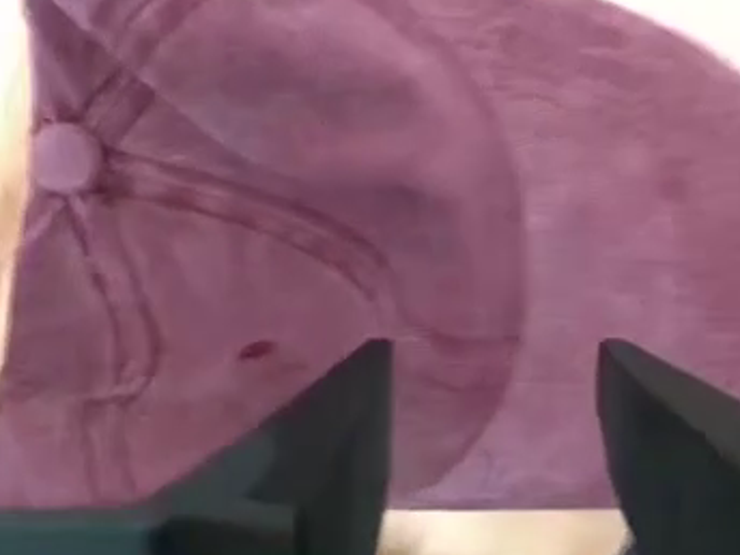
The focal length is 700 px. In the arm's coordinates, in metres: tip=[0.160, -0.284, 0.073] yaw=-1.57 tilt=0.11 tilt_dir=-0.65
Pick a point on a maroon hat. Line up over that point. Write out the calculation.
Maroon hat: pixel (386, 229)
Going straight down, the gripper lands at: (465, 279)
Gap right in the image ≈ -0.017 m
Gap up in the image ≈ 0.011 m
Image right, in the arm's axes = (cos(yaw), sin(yaw)) = (cos(-1.57), sin(-1.57)) = (0.001, -1.000)
Image up, in the arm's axes = (-sin(yaw), cos(yaw)) = (1.000, 0.001)
Move = gap right · image right + gap up · image up = -0.017 · (0.001, -1.000) + 0.011 · (1.000, 0.001) = (0.011, 0.017) m
Goal = tip + move = (0.160, -0.284) + (0.011, 0.017) = (0.171, -0.267) m
Distance to move = √(0.011² + 0.017²) = 0.02025 m
Lined up already (within 0.02 m)? 0.02025 ≥ 0.02, so no
